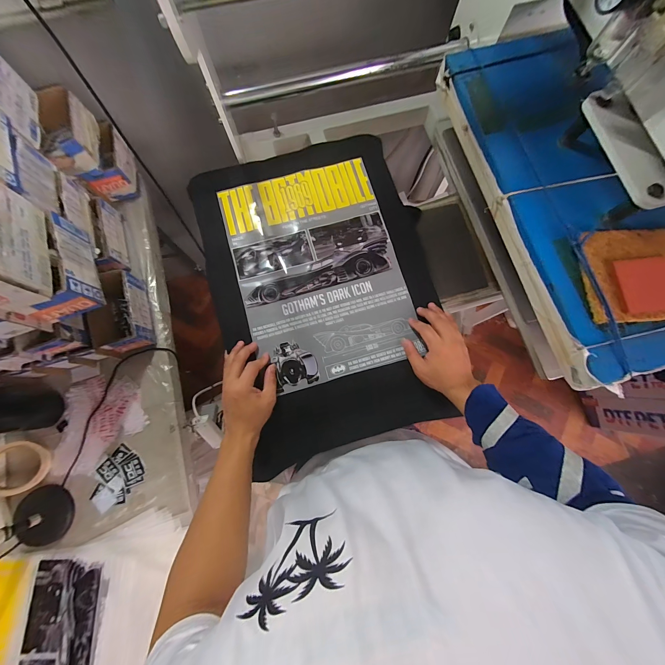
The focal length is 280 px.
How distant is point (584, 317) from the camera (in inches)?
16.06

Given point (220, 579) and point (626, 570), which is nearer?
point (626, 570)

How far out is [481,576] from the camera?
0.564 feet

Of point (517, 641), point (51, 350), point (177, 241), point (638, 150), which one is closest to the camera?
point (517, 641)

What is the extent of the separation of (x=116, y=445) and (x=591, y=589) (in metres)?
0.767

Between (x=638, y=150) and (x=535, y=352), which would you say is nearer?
(x=638, y=150)

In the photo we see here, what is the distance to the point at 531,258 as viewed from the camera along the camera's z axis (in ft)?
1.437

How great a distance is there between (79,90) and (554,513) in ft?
3.595

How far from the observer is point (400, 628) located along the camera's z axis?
157mm

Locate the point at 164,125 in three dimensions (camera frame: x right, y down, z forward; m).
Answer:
(-0.415, -0.510, 0.701)

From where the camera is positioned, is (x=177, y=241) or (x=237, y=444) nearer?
(x=237, y=444)

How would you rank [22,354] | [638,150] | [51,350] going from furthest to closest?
[51,350] → [22,354] → [638,150]

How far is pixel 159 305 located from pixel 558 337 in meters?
0.804

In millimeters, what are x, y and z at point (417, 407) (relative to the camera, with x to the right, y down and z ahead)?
(145, 128, 486)

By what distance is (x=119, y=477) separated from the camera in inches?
23.66

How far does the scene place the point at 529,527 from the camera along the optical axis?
19.5 cm

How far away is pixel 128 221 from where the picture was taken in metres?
0.709

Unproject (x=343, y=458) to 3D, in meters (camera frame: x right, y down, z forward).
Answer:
(0.017, 0.196, 0.444)

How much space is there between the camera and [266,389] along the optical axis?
18.68 inches

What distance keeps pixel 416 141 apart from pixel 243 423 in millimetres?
1276

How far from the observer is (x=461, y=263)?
0.669 meters

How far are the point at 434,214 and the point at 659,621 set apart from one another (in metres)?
0.694

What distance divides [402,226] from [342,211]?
126 mm
